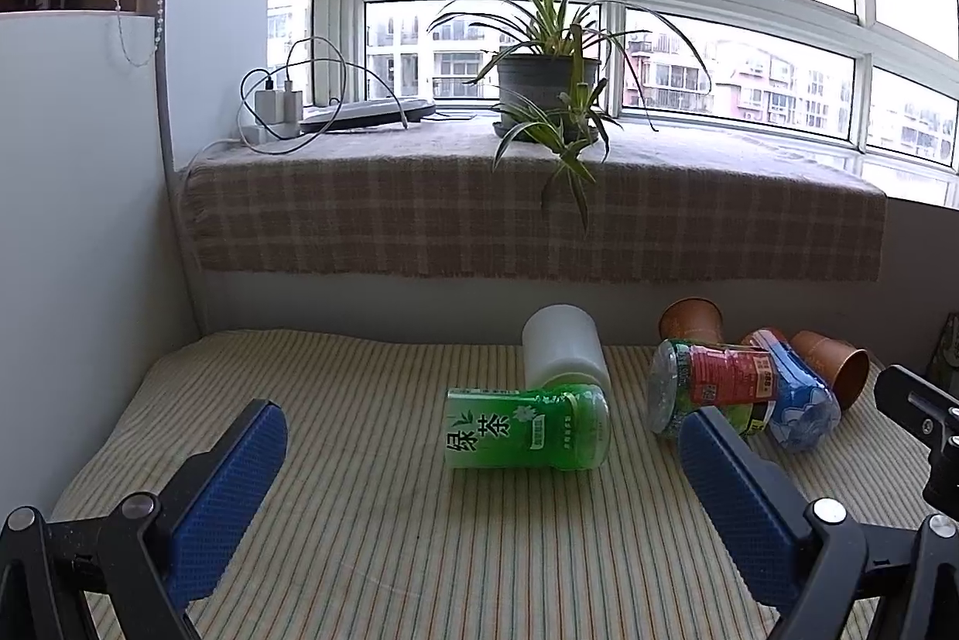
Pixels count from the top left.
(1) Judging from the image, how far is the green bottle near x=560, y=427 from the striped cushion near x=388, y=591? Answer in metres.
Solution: 0.16 m
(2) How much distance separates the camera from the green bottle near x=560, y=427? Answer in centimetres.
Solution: 31 cm
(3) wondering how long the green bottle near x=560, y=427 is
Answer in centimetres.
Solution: 11 cm
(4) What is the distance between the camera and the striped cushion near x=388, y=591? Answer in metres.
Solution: 0.24 m
